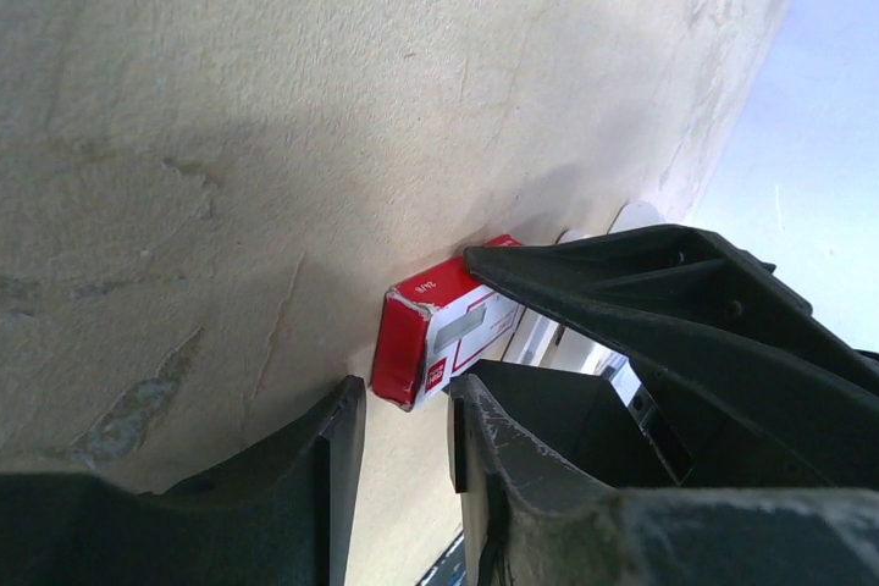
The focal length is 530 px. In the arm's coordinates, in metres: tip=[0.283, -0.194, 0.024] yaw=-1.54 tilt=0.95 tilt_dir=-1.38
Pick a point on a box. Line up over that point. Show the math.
Box: pixel (449, 316)
Going straight down, the gripper lands at: (382, 368)
Error right in the image ≈ 0.019 m
Error up in the image ≈ 0.012 m
Image right, in the arm's axes = (cos(yaw), sin(yaw)) = (cos(-1.54), sin(-1.54)) = (0.031, -1.000)
Image up, in the arm's axes = (-sin(yaw), cos(yaw)) = (1.000, 0.031)
Move = error right × image right + error up × image up = 0.019 × (0.031, -1.000) + 0.012 × (1.000, 0.031) = (0.013, -0.019) m
New position = tip + move = (0.283, -0.194) + (0.013, -0.019) = (0.296, -0.213) m
Length of the move = √(0.013² + (-0.019)²) = 0.023 m
Lined up before moving (within 0.02 m)? 0.023 ≥ 0.02, so no
